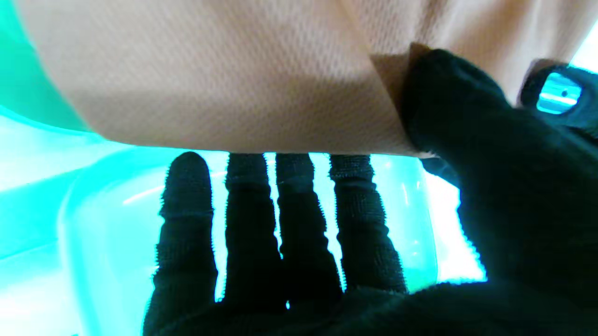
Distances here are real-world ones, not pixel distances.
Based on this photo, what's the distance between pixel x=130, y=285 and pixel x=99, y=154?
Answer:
Estimated: 136 millimetres.
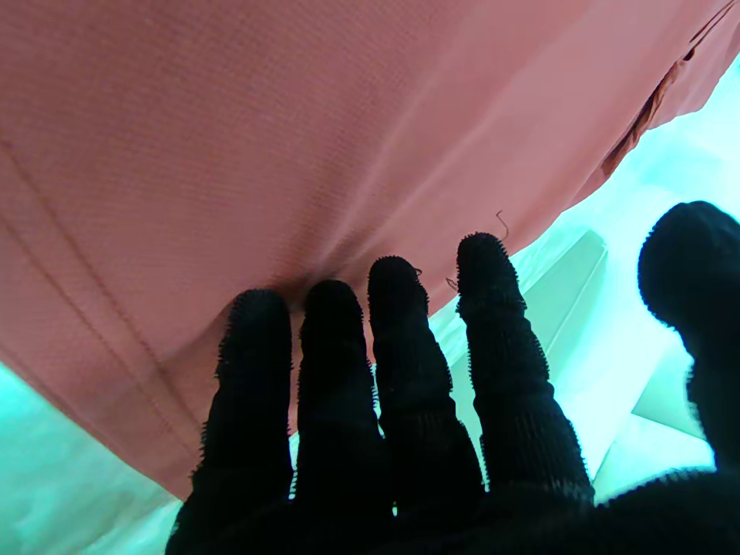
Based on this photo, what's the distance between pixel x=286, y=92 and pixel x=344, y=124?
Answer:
Estimated: 20 millimetres.
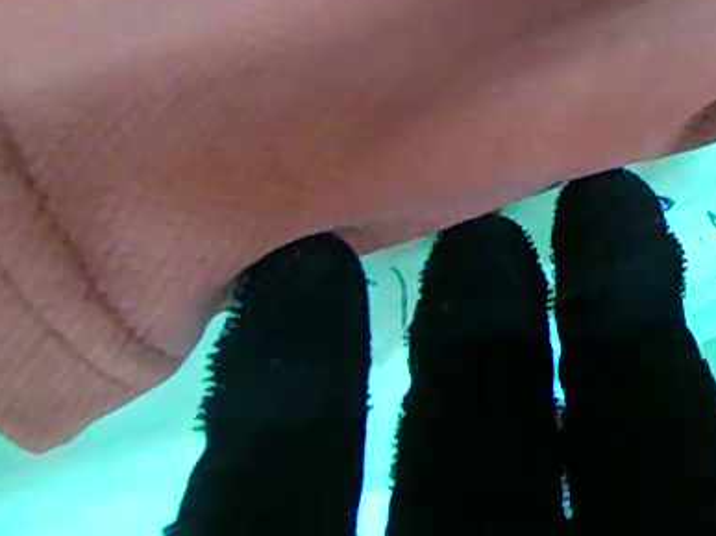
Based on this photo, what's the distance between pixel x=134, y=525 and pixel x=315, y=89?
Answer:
Estimated: 131 millimetres.
